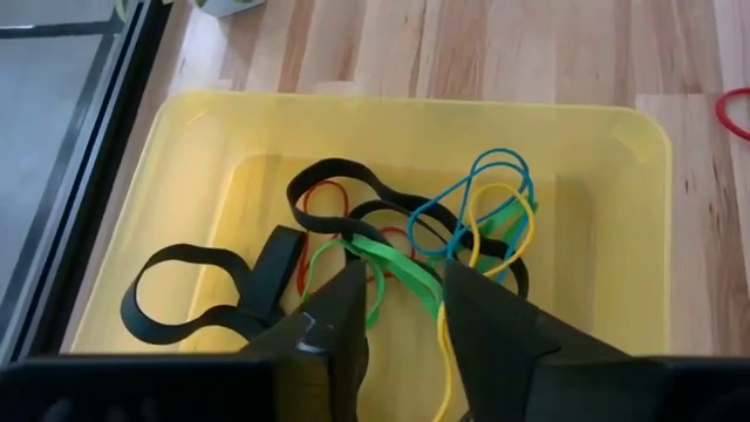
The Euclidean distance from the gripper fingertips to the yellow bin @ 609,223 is 15cm.
